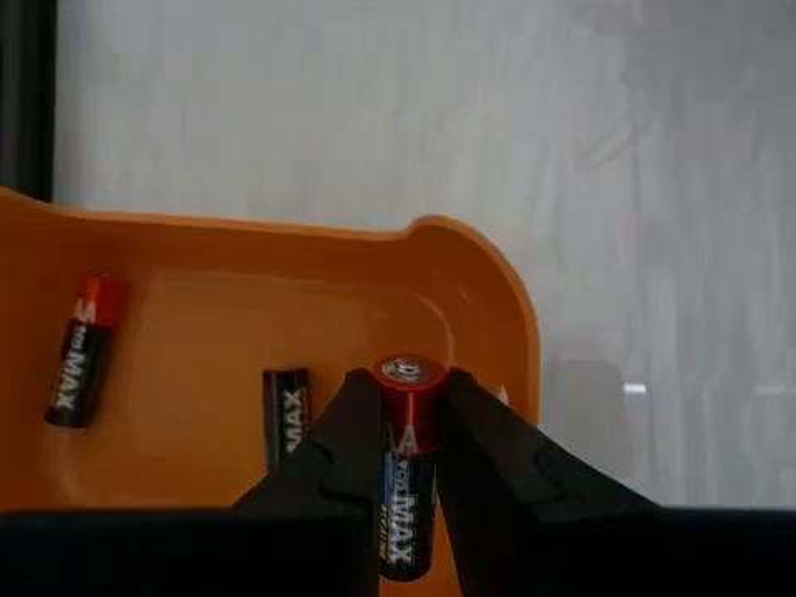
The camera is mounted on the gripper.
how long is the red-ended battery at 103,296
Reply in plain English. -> A ruler laid along the red-ended battery at 103,296 would read about 1.9 inches.
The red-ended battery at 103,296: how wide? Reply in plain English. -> The width of the red-ended battery at 103,296 is 0.5 inches.
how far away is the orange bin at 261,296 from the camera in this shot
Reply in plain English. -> Seen from the camera, the orange bin at 261,296 lies at a depth of 6.5 inches.
